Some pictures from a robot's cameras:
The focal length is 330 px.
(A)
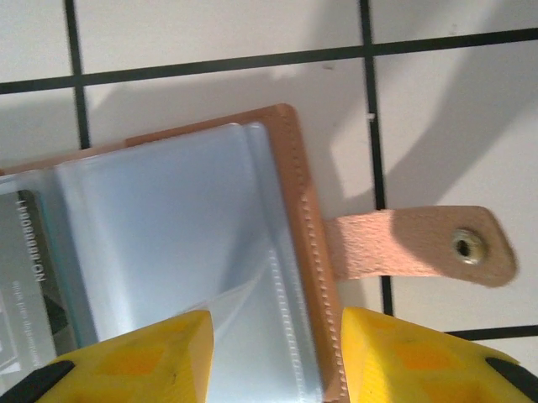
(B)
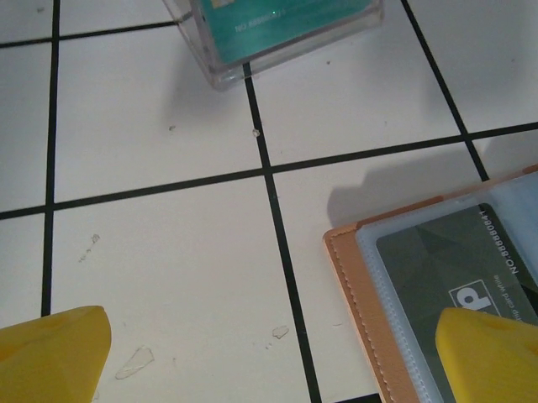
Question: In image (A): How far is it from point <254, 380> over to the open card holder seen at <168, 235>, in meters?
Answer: About 0.058 m

